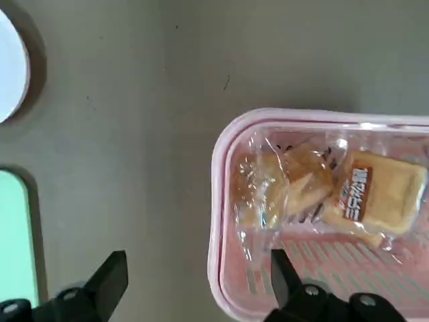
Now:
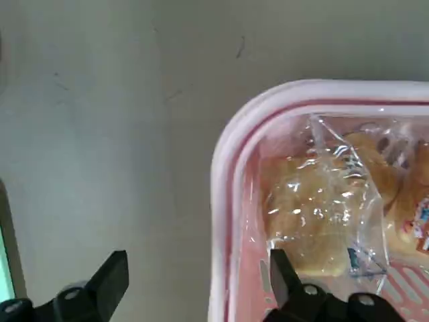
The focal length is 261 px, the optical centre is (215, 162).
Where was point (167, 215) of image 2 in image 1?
[169, 207]
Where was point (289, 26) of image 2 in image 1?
[260, 68]
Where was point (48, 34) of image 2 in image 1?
[84, 68]
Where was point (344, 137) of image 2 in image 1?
[298, 145]
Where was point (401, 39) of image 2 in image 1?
[336, 80]
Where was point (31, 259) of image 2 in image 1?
[53, 246]
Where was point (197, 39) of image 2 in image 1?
[195, 75]
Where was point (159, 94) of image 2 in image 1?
[166, 113]
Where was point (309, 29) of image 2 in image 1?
[274, 71]
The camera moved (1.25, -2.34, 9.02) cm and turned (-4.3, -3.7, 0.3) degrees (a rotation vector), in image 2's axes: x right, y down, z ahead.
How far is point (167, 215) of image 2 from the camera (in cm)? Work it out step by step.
In image 1: (169, 207)
Lens distortion: small
With the camera's turn undone = (169, 207) rotated by (4.3, 3.7, -0.3) degrees = (187, 187)
Disparity in y = 187 − 215 = -28 px
Pixels from centre = 187 − 162 = 25 px
Depth = (focal length × move down − pixels from centre × move ahead) / disparity = (261 × (-2.34) − 25 × 9.02) / (-28) = (-610.74 − 225.5) / (-28) = -836.24 / (-28) = 29.9 cm
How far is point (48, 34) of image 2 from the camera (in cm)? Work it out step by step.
In image 1: (84, 68)
Lens distortion: small
With the camera's turn undone = (84, 68) rotated by (4.3, 3.7, -0.3) degrees = (100, 49)
Disparity in x = 100 − 48 = 52 px
Pixels from centre = 100 − 215 = -115 px
Depth = (focal length × move right − pixels from centre × move ahead) / disparity = (261 × 1.25 − (-115) × 9.02) / 52 = (326.25 − (-1037.3)) / 52 = 1363.55 / 52 = 26.2 cm
